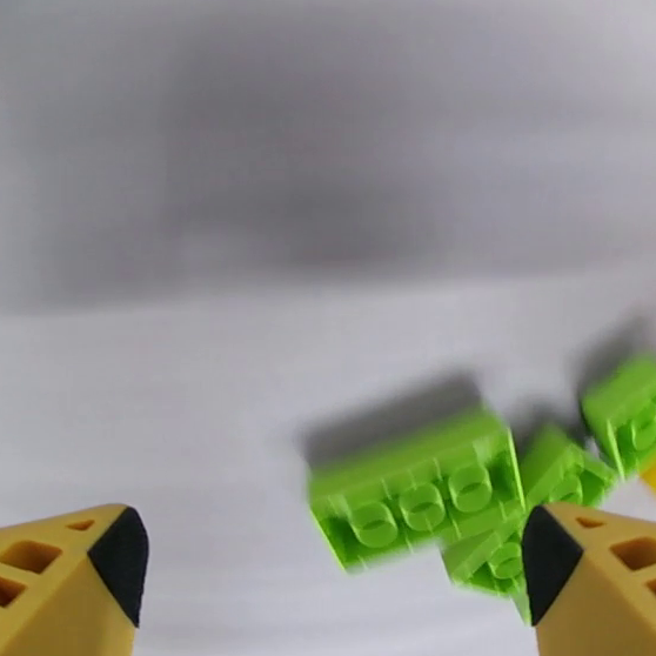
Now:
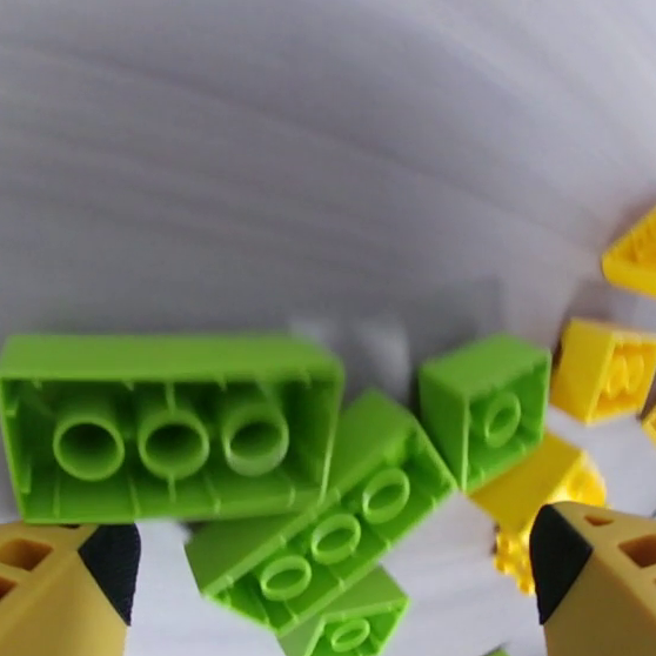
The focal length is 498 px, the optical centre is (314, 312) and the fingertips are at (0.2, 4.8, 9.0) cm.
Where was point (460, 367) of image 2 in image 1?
[603, 398]
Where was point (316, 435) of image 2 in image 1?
[507, 474]
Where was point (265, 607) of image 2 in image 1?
[498, 583]
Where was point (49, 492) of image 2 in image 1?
[358, 560]
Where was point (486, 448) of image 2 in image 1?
[634, 450]
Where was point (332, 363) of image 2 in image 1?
[504, 433]
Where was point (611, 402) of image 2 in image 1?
out of view
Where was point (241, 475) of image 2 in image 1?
[469, 512]
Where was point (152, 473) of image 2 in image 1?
[417, 530]
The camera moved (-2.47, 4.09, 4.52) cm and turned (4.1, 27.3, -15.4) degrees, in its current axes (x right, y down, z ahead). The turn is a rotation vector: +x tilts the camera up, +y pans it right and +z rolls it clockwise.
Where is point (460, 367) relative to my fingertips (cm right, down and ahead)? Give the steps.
Same point in image 1: (603, 398)
Lens distortion: too large to triangulate
Depth by eye ~ 12.6 cm
Right of the camera = (x - centre x) * depth / focal length = (460 - 314) * 12.6 / 498 = 3.7 cm
Down from the camera = (y - centre y) * depth / focal length = (367 - 312) * 12.6 / 498 = 1.4 cm
From the fingertips = (right, down, depth) - fingertips = (3.7, 1.4, 12.6) - (0.2, 4.8, 9.0) = (3.5, -3.4, 3.6) cm
Between the fingers? no
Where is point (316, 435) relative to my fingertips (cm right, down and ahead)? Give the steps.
Same point in image 1: (507, 474)
Lens distortion: too large to triangulate
Depth by eye ~ 9.6 cm
Right of the camera = (x - centre x) * depth / focal length = (316 - 314) * 9.6 / 498 = 0.0 cm
Down from the camera = (y - centre y) * depth / focal length = (435 - 312) * 9.6 / 498 = 2.4 cm
From the fingertips = (right, down, depth) - fingertips = (0.0, 2.4, 9.6) - (0.2, 4.8, 9.0) = (-0.2, -2.4, 0.6) cm
Between the fingers? no
